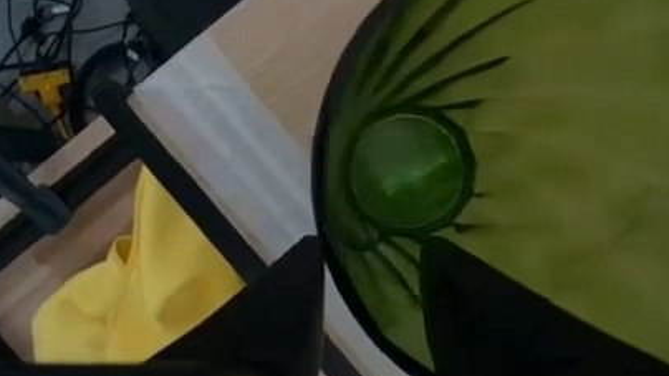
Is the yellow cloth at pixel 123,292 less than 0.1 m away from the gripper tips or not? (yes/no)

No.

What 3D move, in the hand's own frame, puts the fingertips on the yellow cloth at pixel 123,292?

Left: 0.153 m; down: 0.143 m; forward: 0.215 m.

